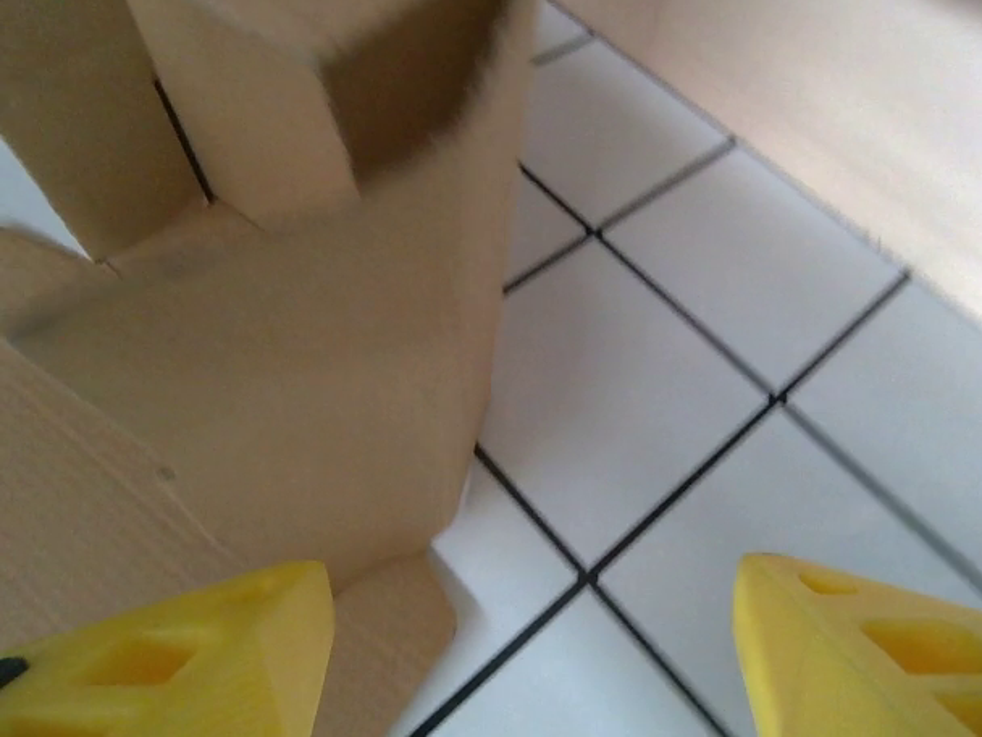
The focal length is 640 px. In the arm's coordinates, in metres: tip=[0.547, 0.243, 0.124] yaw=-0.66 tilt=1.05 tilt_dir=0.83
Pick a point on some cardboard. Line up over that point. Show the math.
Cardboard: pixel (84, 122)
Going straight down, the gripper lands at: (480, 679)
Gap right in the picture ≈ -0.139 m
Gap up in the picture ≈ 0.158 m
Picture right, in the arm's axes = (cos(yaw), sin(yaw)) = (cos(-0.66), sin(-0.66)) = (0.790, -0.613)
Picture up, in the arm's axes = (-sin(yaw), cos(yaw)) = (0.613, 0.790)
Move = gap right × picture right + gap up × picture up = -0.139 × (0.790, -0.613) + 0.158 × (0.613, 0.790) = (-0.013, 0.210) m
Goal = tip + move = (0.547, 0.243) + (-0.013, 0.210) = (0.534, 0.453) m
Length of the move = √((-0.013)² + 0.210²) = 0.210 m
Lined up already (within 0.02 m)? 0.210 ≥ 0.02, so no
